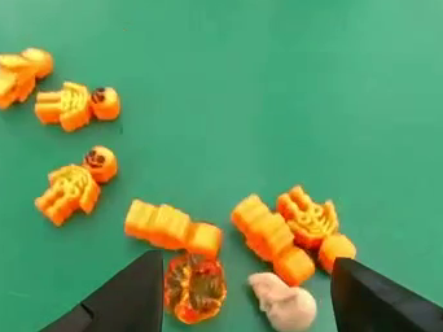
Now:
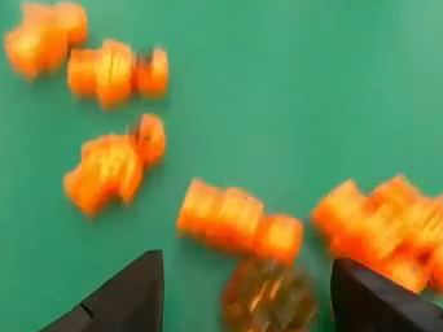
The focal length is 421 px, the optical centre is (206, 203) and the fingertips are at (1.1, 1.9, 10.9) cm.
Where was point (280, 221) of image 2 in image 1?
[202, 226]
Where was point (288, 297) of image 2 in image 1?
[210, 283]
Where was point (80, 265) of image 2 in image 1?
[52, 267]
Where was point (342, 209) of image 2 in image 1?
[249, 216]
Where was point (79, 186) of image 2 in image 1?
[48, 206]
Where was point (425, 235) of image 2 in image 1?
[314, 232]
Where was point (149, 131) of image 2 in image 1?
[102, 160]
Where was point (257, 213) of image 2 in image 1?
[184, 222]
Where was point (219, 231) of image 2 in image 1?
[155, 236]
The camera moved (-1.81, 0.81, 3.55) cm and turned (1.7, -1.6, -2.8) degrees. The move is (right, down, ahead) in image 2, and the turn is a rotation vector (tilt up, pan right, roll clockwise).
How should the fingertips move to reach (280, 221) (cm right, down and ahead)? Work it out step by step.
Same point in image 1: (202, 226)
Lens distortion: small
With the camera's turn undone = (202, 226) rotated by (-1.7, 1.6, 2.8) degrees = (212, 239)
Shift in x = 212 - 280 = -68 px
Pixels from centre = 212 - 206 = 6 px
Depth = (focal length × move right - pixels from centre × move ahead) / shift = (421 × (-1.81) - 6 × 3.55) / (-68) = (-762.01 - 21.3) / (-68) = -783.31 / (-68) = 11.5 cm
Right of the camera = (x - centre x) × depth / focal length = (280 - 206) × 11.5 / 421 = 2.0 cm
Down from the camera = (y - centre y) × depth / focal length = (221 - 203) × 11.5 / 421 = 0.5 cm
Offset = (right, down, depth) - fingertips = (2.0, 0.5, 11.5) - (1.1, 1.9, 10.9) = (0.9, -1.4, 0.6) cm
Between the fingers? maybe
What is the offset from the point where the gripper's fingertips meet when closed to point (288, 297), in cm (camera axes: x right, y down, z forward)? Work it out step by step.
Same point in image 1: (210, 283)
Lens distortion: small
With the camera's turn undone = (210, 283) rotated by (-1.7, 1.6, 2.8) degrees = (218, 296)
Shift in x = 218 - 288 = -70 px
Pixels from centre = 218 - 206 = 12 px
Depth = (focal length × move right - pixels from centre × move ahead) / shift = (421 × (-1.81) - 12 × 3.55) / (-70) = (-762.01 - 42.6) / (-70) = -804.61 / (-70) = 11.5 cm
Right of the camera = (x - centre x) × depth / focal length = (288 - 206) × 11.5 / 421 = 2.2 cm
Down from the camera = (y - centre y) × depth / focal length = (297 - 203) × 11.5 / 421 = 2.6 cm
Offset = (right, down, depth) - fingertips = (2.2, 2.6, 11.5) - (1.1, 1.9, 10.9) = (1.1, 0.7, 0.6) cm
Between the fingers? yes
